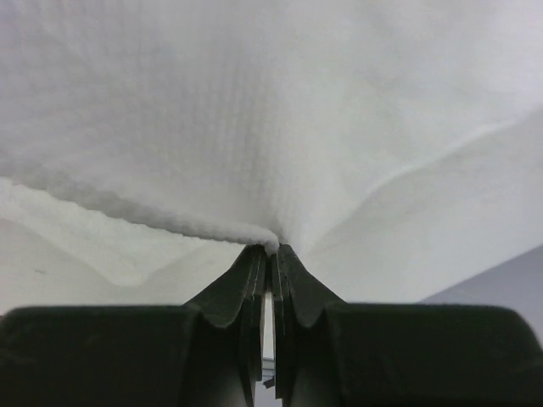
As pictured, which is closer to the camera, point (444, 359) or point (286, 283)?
point (444, 359)

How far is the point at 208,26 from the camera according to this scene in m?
0.11

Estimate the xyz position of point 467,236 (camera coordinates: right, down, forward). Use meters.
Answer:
(0.198, 0.034, 0.333)

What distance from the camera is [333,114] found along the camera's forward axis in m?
0.16

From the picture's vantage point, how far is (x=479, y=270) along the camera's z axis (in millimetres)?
445

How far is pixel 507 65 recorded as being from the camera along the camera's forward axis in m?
0.17

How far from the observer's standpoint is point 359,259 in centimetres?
30.4

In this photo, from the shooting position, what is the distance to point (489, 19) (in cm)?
14.1

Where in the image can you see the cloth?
(271,248)

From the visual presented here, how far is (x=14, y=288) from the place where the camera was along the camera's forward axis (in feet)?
0.65

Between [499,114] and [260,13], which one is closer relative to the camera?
[260,13]

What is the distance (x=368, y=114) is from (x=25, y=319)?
0.17m

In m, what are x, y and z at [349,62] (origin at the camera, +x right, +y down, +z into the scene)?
(0.032, -0.057, 0.136)

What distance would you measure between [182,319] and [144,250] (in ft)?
0.61

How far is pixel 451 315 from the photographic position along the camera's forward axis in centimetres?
3.2

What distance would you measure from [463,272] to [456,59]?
1.163 ft

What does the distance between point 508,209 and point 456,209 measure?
77 millimetres

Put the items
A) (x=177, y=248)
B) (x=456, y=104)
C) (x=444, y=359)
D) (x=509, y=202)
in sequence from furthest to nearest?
(x=509, y=202), (x=177, y=248), (x=456, y=104), (x=444, y=359)
